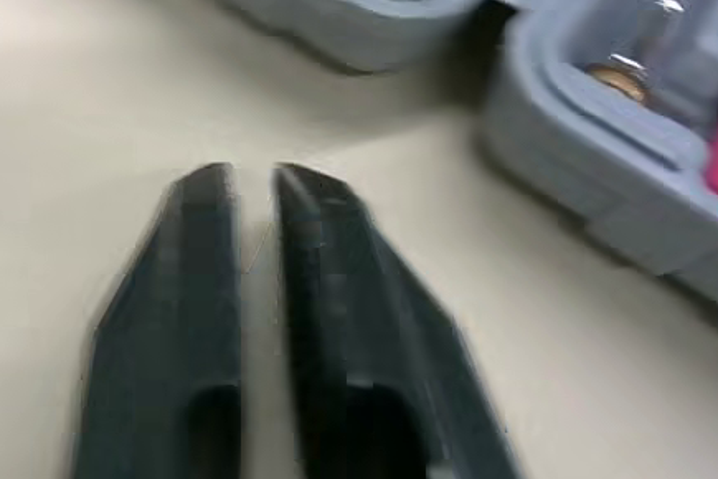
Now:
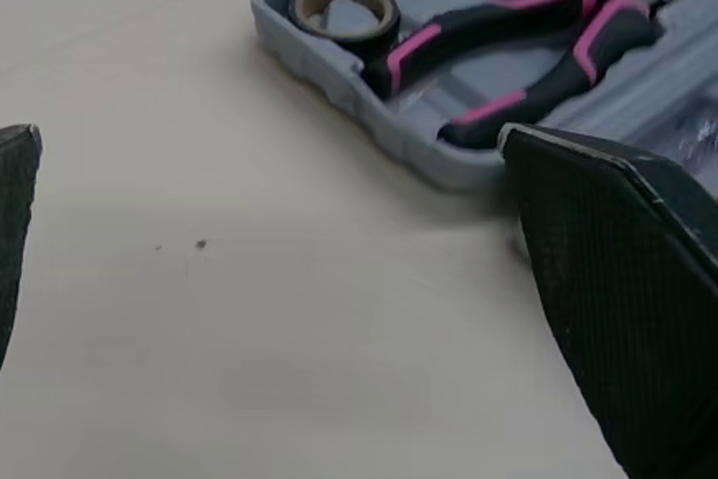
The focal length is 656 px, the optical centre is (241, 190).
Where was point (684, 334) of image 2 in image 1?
on the gripper
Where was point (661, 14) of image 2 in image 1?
out of view
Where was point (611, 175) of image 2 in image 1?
on the gripper
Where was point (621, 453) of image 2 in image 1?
on the gripper
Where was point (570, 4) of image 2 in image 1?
out of view
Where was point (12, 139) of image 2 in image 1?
on the gripper
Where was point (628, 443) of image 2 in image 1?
on the gripper
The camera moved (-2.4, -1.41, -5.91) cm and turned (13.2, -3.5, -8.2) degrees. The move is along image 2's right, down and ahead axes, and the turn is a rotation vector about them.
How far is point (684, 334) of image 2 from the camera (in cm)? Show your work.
Match in image 1: it moves with the camera, so can't triangulate
Depth ≈ 6.2 cm
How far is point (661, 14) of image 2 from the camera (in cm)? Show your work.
Match in image 1: out of view, so can't triangulate
Depth ≈ 23.9 cm
